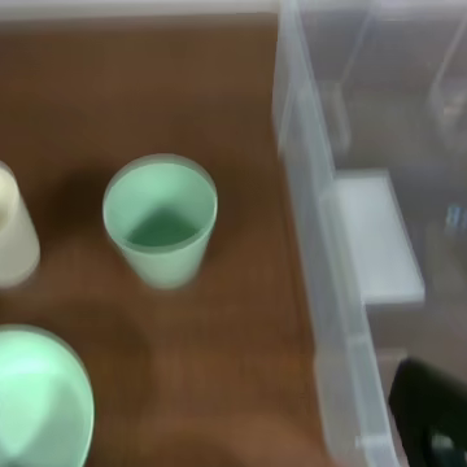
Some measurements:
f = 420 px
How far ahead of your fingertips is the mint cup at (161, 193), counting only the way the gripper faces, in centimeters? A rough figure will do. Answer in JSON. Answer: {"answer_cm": 24}
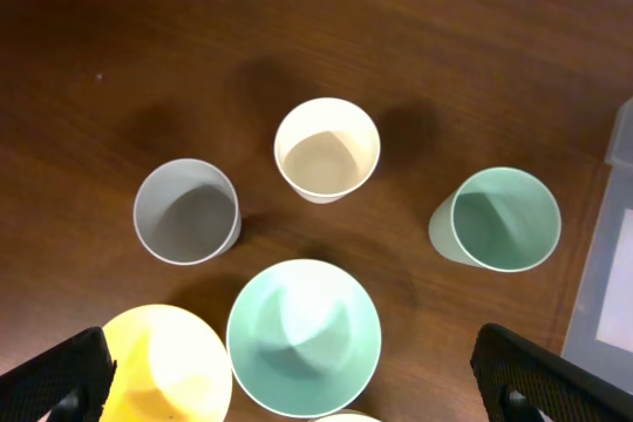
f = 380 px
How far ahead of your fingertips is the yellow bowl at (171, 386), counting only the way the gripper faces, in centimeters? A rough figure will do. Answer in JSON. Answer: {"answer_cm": 16}
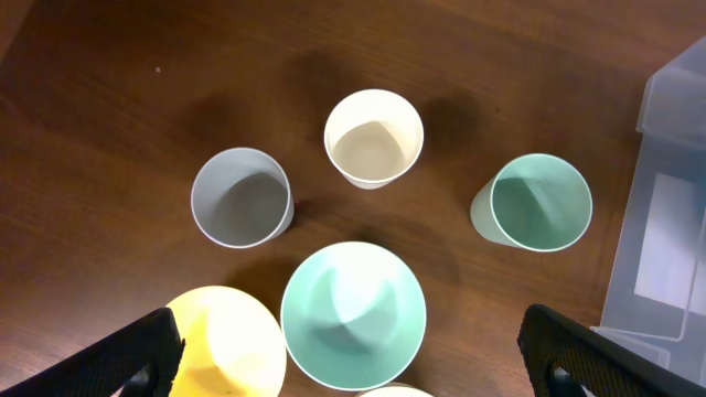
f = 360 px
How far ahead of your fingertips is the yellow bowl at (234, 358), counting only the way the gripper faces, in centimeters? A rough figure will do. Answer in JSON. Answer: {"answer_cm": 16}
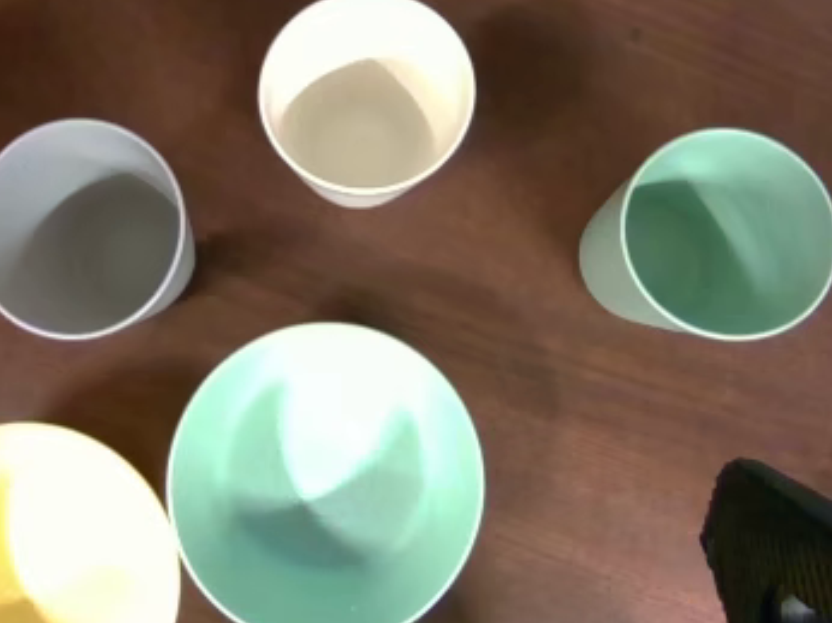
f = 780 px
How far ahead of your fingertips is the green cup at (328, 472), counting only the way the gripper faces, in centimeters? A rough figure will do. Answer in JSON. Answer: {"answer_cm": 19}
